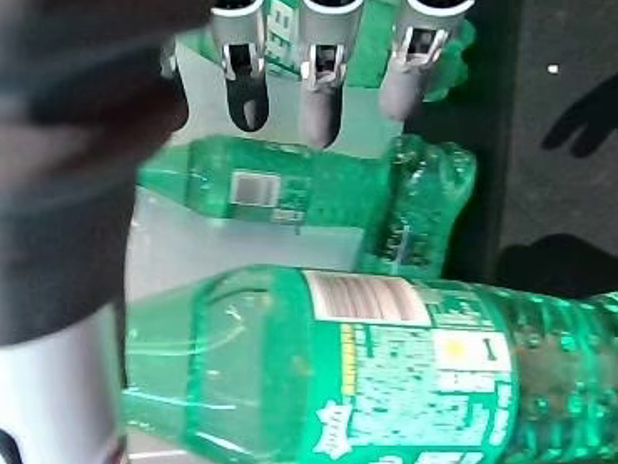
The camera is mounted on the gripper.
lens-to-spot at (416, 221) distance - 36 cm
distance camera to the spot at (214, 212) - 36 cm
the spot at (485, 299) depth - 17 cm
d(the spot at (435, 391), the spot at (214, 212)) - 25 cm
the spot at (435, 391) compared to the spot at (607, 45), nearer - The spot at (435, 391)
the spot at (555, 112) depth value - 30 cm
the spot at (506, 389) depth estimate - 15 cm
